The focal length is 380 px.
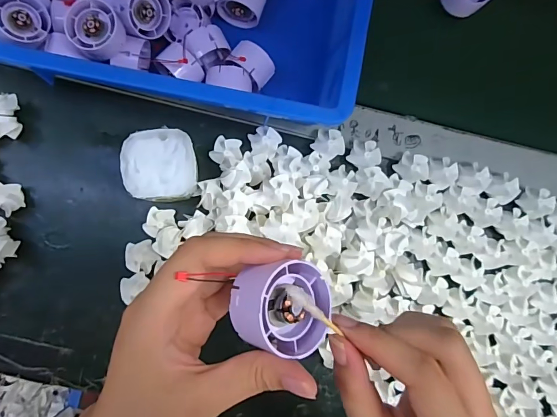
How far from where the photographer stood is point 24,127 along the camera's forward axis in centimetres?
37.1

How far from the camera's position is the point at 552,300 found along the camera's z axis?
42.2 cm

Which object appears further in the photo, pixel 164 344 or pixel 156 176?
pixel 156 176

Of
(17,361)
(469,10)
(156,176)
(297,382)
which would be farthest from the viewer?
(469,10)

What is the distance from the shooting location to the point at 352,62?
1.131ft

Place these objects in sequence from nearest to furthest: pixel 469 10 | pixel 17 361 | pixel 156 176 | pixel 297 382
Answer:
pixel 297 382
pixel 156 176
pixel 17 361
pixel 469 10

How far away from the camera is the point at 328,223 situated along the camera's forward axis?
0.40m

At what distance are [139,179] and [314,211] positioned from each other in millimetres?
167

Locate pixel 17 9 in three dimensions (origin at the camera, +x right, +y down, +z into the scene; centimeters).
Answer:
(-23.6, -18.0, 31.0)

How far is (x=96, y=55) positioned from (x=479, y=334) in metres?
0.47

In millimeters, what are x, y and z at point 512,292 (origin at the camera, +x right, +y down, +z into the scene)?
(235, 84, 420)

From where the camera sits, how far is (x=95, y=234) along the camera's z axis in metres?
0.38

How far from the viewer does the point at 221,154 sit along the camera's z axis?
0.38 meters

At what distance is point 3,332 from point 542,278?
55.4cm

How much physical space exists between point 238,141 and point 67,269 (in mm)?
220

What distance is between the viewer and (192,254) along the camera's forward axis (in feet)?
0.59

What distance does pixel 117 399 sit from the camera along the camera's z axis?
187 millimetres

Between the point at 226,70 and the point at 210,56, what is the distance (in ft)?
0.15

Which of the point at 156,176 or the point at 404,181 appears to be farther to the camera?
the point at 404,181

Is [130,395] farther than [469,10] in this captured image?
No

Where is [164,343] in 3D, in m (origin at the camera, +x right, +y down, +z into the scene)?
(-0.055, 0.064, 0.179)

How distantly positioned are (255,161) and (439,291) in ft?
0.74

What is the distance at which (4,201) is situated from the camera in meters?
0.35
